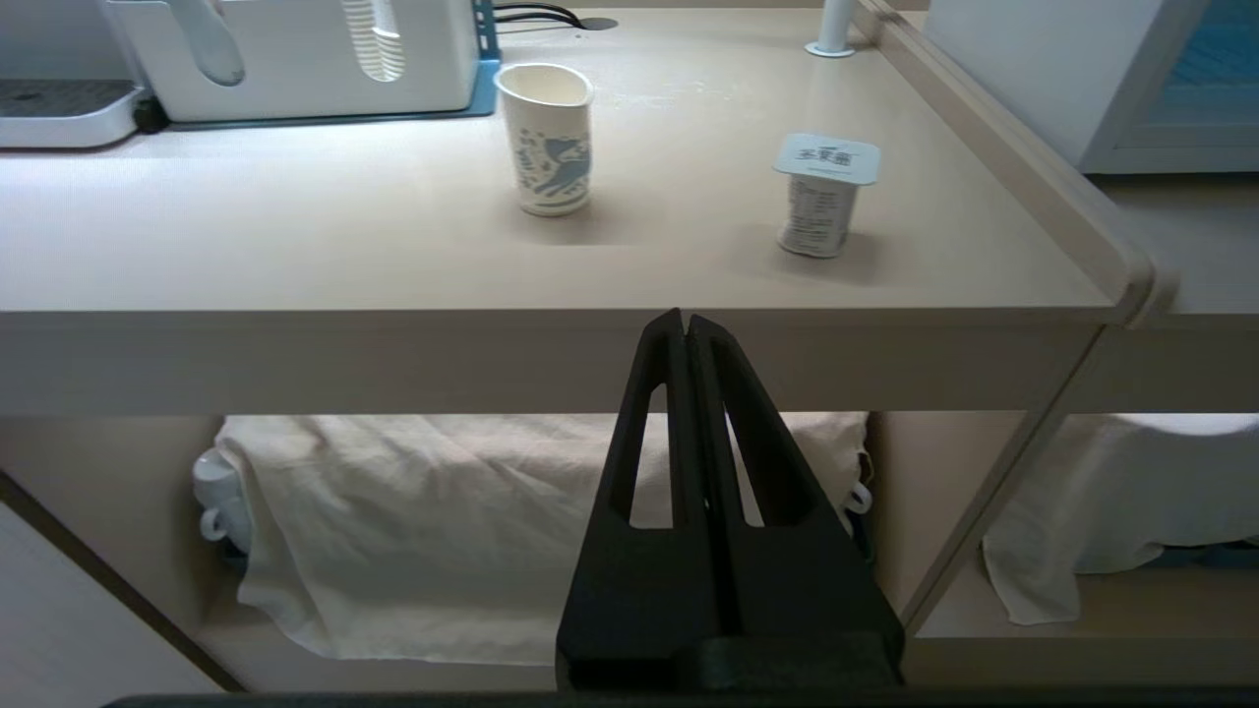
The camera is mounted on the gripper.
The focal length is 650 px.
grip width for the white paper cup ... 0.059m
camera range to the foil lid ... 0.403m
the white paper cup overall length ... 0.108m
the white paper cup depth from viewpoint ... 0.422m
